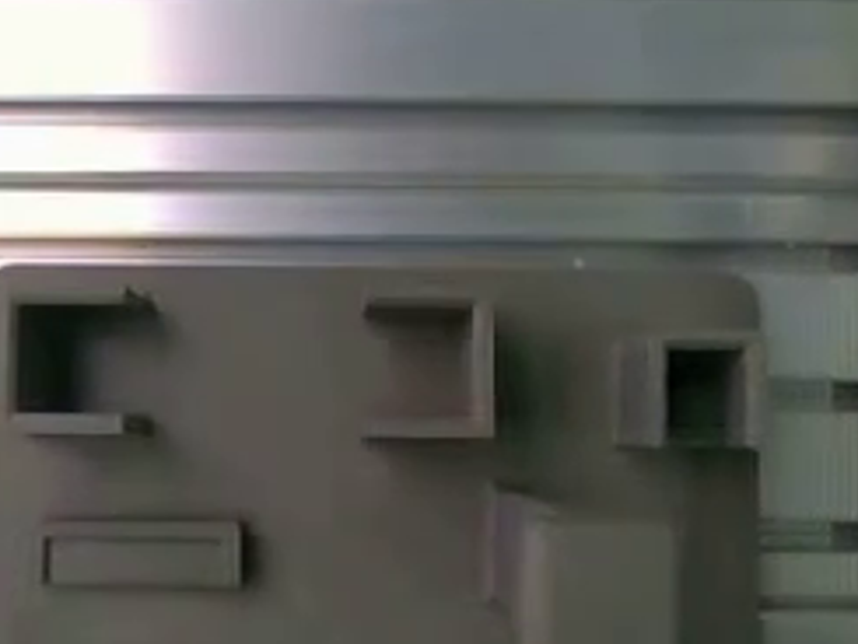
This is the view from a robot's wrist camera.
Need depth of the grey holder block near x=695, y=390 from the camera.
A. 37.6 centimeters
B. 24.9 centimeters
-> A. 37.6 centimeters
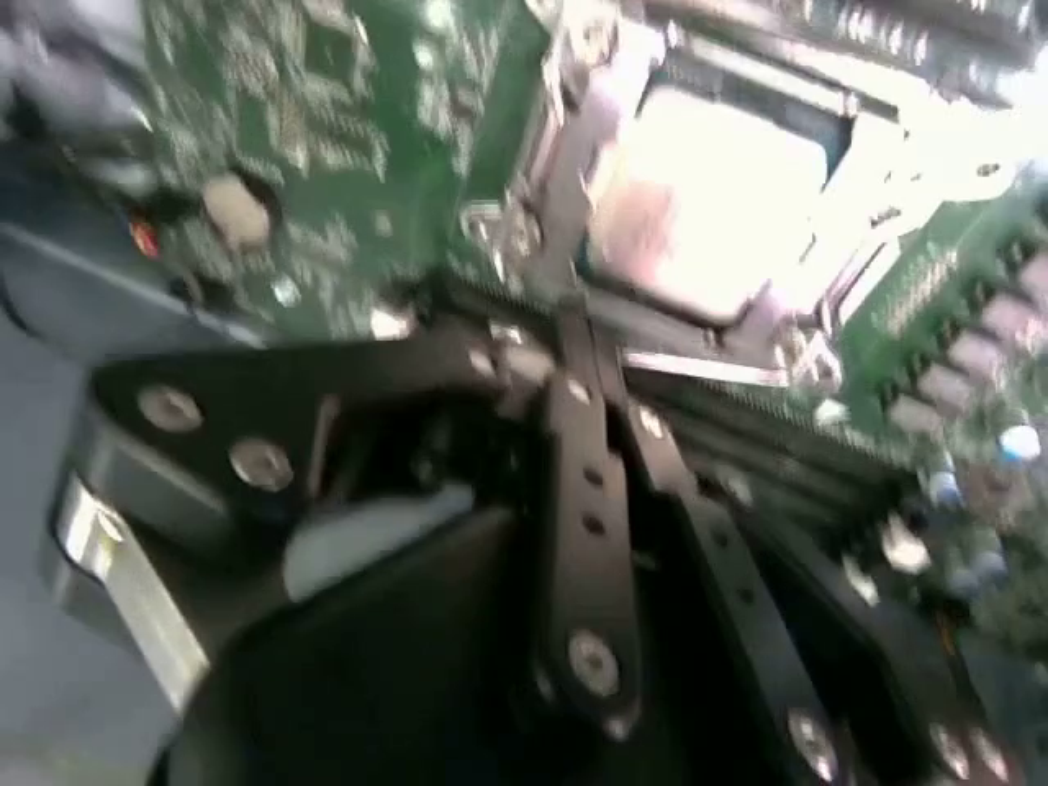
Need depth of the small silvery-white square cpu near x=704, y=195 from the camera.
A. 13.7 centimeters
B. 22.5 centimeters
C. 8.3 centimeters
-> A. 13.7 centimeters
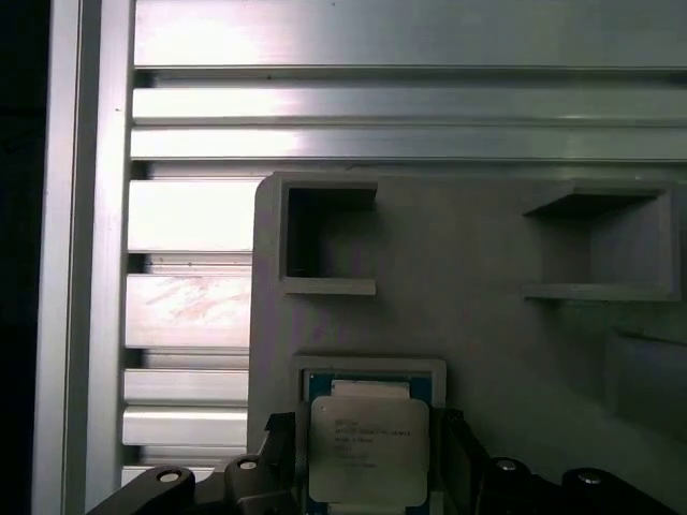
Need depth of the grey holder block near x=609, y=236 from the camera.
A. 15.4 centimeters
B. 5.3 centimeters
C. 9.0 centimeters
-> A. 15.4 centimeters
